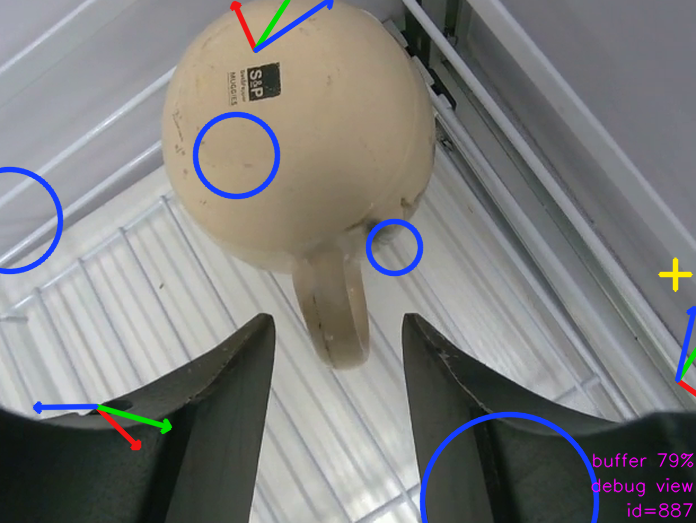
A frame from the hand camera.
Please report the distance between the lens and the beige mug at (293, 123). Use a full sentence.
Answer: The z-distance from the camera to the beige mug at (293, 123) is 13.0 cm.
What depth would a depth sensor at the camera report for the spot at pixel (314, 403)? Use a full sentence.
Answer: The spot at pixel (314, 403) sits 23.3 cm from the camera.
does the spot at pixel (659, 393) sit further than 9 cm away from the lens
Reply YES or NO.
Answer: YES
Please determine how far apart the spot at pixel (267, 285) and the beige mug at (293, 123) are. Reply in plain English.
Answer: Straight-line distance, the spot at pixel (267, 285) to the beige mug at (293, 123): 12.9 cm.
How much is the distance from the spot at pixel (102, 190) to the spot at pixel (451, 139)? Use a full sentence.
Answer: The 3D distance between the spot at pixel (102, 190) and the spot at pixel (451, 139) comes to 20.0 cm.
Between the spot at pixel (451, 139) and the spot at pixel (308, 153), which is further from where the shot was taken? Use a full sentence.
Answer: In this photo, of the spot at pixel (308, 153) and the spot at pixel (451, 139), the more distant one is the spot at pixel (451, 139).
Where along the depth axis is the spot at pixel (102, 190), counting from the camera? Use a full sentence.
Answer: The image puts the spot at pixel (102, 190) at a depth of 25.4 cm.
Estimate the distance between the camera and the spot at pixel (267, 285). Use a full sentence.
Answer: The range from the camera to the spot at pixel (267, 285) is 24.3 cm.
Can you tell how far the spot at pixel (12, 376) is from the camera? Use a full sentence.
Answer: Seen from the camera, the spot at pixel (12, 376) lies at a depth of 26.3 cm.
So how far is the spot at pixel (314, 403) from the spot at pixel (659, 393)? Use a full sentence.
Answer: The 3D distance between the spot at pixel (314, 403) and the spot at pixel (659, 393) comes to 16.6 cm.
